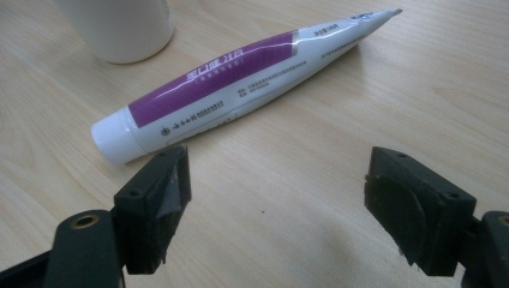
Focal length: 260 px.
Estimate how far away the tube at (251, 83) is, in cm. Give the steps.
True span ≈ 3.6 cm
Endpoints: (235, 51), (262, 105)
Span in the image = √((262 − 235)² + (105 − 51)²) = 60 px
Depth = focal length × true span ÷ span in the image = 260 × 3.6 ÷ 60 = 15.6 cm
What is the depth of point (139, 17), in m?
0.18
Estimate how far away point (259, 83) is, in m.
0.16
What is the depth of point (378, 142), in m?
0.15
